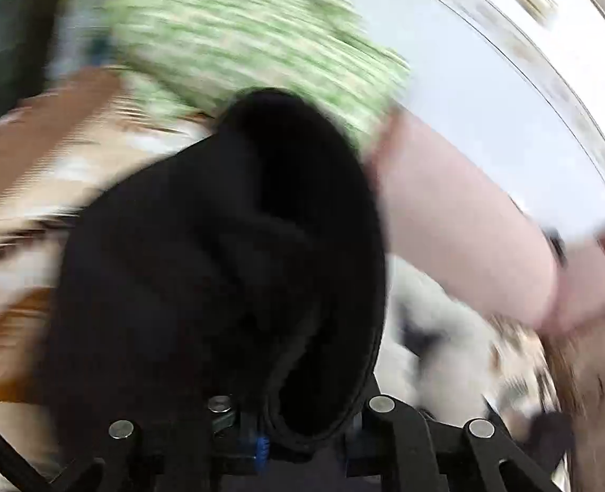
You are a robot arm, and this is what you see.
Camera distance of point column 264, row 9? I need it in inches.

~17.3 inches

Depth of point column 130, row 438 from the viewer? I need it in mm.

~60 millimeters

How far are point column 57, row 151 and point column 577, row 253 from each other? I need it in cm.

~141.6 centimeters

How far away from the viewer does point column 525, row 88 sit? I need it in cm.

~64.2 centimeters

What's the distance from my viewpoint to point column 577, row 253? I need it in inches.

~33.4 inches

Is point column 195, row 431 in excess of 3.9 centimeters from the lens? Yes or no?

yes

